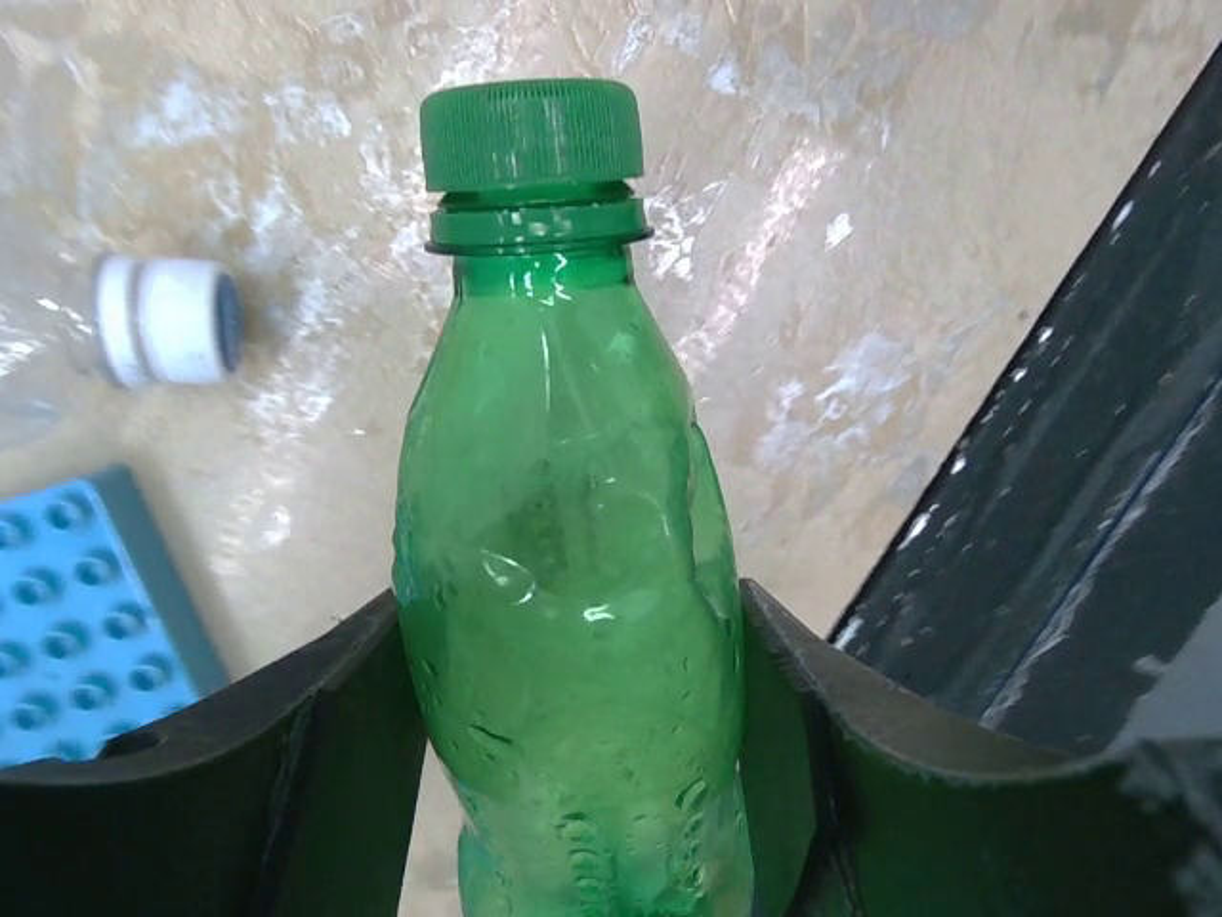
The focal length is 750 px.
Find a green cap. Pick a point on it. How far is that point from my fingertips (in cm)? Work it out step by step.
Where the fingertips would meet: at (582, 587), depth ≈ 14.8 cm
Green cap: at (524, 132), depth ≈ 8.9 cm
Ahead = object depth - fingertip depth = 8.9 - 14.8 = -5.9 cm
Right of the fingertips ≈ -0.4 cm
Down from the fingertips ≈ -6.4 cm
Distance = √(ahead² + right² + down²) = √((-5.9)² + (-0.4)² + (-6.4)²) = 8.7 cm
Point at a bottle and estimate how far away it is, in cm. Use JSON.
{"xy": [566, 583], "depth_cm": 9.8}
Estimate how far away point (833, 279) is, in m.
0.22
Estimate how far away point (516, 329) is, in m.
0.10
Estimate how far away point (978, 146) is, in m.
0.22
